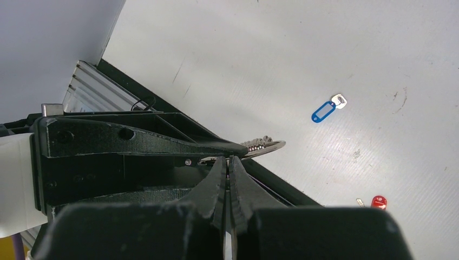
Q: Does reaching the blue-tagged key at (338, 102) mean moving the hand left or right?
A: Right
Q: How far forward, along the gripper's axis, is the red key at (380, 201) from the tips of the jaws in centimetres?
A: 8.5cm
Q: Align with the red key at (380, 201): left or right?
A: Right
Q: In gripper-forward terms, how far away is the blue-tagged key at (338, 102) from the tips in centimetres?
A: 22.6cm
